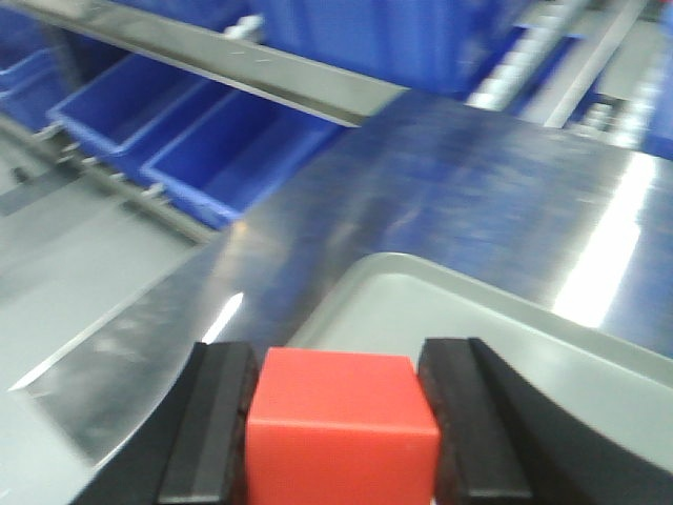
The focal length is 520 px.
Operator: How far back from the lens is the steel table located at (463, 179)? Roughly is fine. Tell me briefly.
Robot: Depth: 0.50 meters.
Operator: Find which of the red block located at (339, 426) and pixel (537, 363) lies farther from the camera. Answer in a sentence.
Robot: Pixel (537, 363) lies farther out.
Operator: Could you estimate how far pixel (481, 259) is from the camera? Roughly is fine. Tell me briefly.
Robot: Close to 0.42 meters.
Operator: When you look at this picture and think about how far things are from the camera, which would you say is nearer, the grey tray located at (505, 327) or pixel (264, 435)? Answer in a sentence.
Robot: It looks like pixel (264, 435) is nearer.
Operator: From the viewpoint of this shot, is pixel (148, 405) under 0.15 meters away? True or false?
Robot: false
